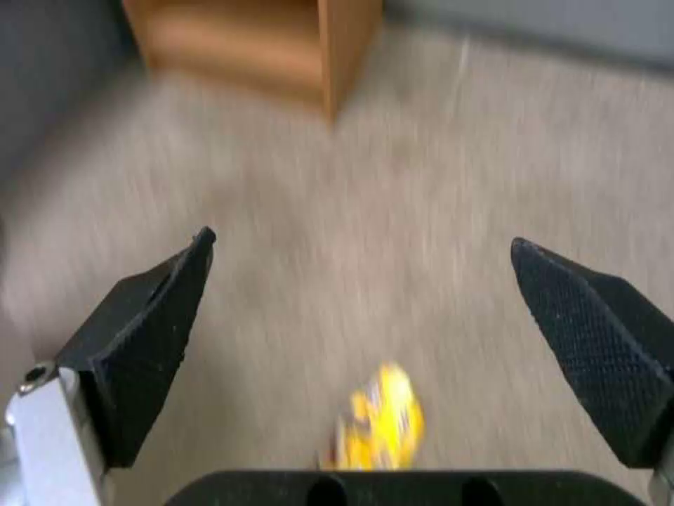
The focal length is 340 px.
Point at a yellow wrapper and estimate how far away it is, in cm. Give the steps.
Position in the image: (380, 433)
Edges: (349, 411), (418, 445)
Apparent size = sqrt((418 - 349)^2 + (445 - 411)^2) = 77 px
Actual size: about 7.0 cm
Distance = focal length * actual size / apparent size = 340 * 7.0 / 77 = 30.9 cm
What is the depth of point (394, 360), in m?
0.365
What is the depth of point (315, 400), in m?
0.343
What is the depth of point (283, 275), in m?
0.412
